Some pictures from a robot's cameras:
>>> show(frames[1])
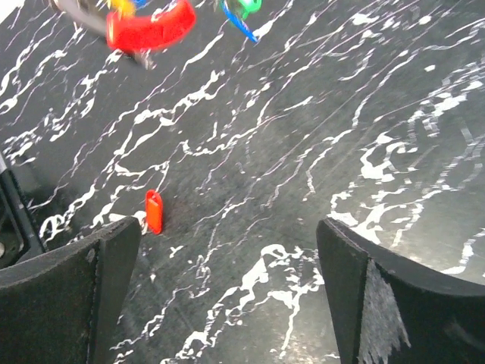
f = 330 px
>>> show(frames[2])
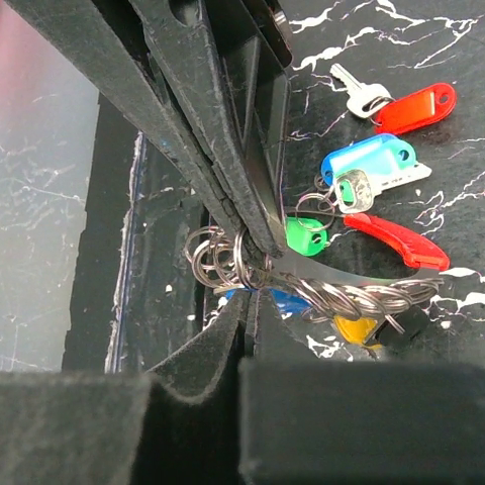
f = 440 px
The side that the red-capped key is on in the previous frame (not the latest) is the left.
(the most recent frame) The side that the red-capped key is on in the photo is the right.
